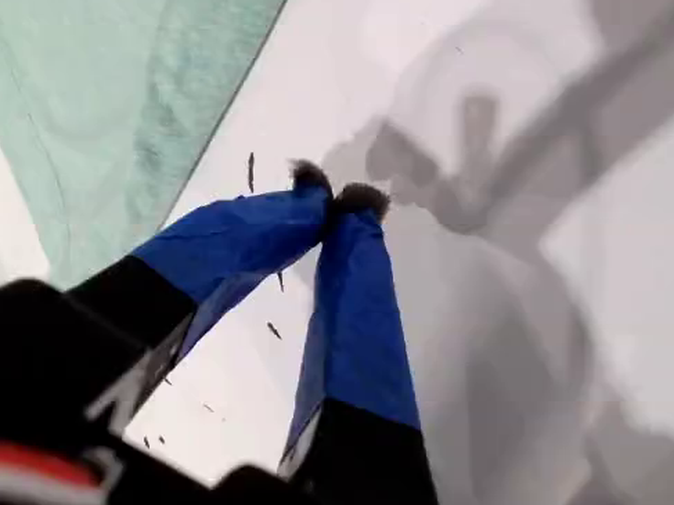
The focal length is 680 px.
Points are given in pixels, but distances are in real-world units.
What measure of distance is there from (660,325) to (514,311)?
3.2 centimetres

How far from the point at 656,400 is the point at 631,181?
4.6 cm

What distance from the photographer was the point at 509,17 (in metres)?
0.140

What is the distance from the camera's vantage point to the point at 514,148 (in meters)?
0.148

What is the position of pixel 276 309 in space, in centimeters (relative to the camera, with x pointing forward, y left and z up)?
(21.0, 1.9, -1.8)

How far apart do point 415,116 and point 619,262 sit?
0.056m

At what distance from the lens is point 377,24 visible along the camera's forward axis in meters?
0.161

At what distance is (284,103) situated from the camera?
0.185 meters

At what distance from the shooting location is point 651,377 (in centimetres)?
14.1

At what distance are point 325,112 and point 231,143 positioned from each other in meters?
0.037

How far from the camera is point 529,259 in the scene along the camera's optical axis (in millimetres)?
152

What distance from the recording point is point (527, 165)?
0.146 metres

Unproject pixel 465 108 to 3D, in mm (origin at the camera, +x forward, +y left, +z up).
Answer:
(153, -29, 32)

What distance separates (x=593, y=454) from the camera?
0.509 feet

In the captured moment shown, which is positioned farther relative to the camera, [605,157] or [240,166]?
[240,166]

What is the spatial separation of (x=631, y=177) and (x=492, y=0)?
46 millimetres

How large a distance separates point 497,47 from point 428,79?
0.018 m

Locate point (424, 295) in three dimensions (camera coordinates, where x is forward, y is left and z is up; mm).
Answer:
(175, -22, -11)

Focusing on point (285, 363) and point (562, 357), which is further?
point (285, 363)

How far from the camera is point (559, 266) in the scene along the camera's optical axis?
0.148 metres

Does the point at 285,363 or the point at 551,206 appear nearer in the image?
the point at 551,206
